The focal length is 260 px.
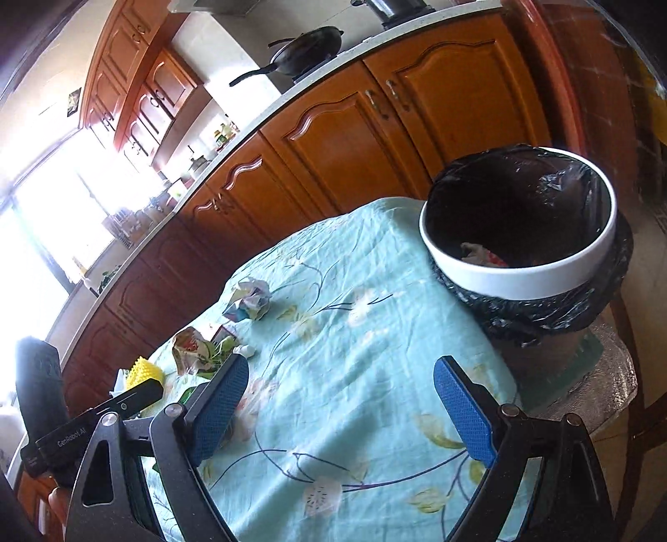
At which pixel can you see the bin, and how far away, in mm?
[521,275], 134 mm

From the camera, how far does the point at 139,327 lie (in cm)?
109.6

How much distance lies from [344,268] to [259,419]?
19.8cm

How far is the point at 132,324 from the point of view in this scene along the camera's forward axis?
3.493 ft

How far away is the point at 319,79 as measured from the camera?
1.933 feet

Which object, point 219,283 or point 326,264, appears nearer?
point 326,264

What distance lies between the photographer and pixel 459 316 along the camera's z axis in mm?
177

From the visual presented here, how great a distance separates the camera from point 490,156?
0.757 ft

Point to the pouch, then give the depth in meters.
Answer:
[200,352], 0.317 meters

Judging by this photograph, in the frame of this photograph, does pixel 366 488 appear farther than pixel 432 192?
No

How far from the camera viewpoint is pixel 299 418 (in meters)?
0.193

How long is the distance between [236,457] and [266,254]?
1.919 ft

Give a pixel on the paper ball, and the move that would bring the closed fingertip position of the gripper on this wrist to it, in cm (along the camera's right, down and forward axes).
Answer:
(248, 300), offset (-11.7, -1.8, 18.7)

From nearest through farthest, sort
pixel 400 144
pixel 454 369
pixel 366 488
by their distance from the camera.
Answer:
pixel 454 369, pixel 366 488, pixel 400 144

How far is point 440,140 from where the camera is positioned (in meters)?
0.646

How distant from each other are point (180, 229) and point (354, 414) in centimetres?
161.8

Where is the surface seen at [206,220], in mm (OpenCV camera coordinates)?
(-748, -371, 1278)

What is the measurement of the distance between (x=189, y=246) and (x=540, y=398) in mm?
1696

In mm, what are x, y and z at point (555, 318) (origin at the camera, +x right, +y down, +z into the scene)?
(149, 22, 129)

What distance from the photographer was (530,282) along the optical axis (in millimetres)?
133
